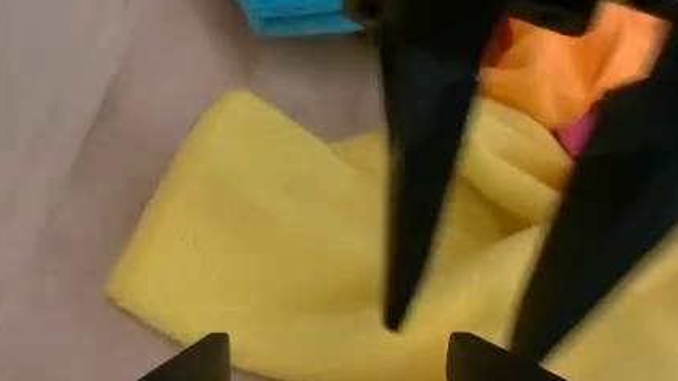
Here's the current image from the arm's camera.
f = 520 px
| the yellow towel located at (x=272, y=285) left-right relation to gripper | Left. |
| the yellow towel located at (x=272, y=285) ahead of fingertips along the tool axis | 6.0 centimetres. |
